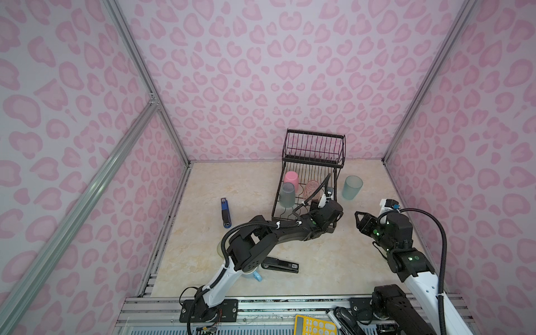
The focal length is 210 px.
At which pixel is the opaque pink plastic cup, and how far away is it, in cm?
(292, 177), 99.0 cm
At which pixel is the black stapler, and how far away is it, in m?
(267, 262), 0.806 m
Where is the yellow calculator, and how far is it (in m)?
(301, 322), 0.711 m
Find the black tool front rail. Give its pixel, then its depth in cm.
(347, 322), 67.8 cm
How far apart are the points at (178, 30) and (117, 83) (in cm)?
29.4
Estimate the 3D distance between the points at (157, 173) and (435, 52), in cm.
130.0
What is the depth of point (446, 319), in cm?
44.4
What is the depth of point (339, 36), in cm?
79.7
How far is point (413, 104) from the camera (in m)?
0.98
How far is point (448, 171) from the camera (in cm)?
83.6
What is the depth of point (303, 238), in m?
0.68
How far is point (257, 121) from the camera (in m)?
1.07
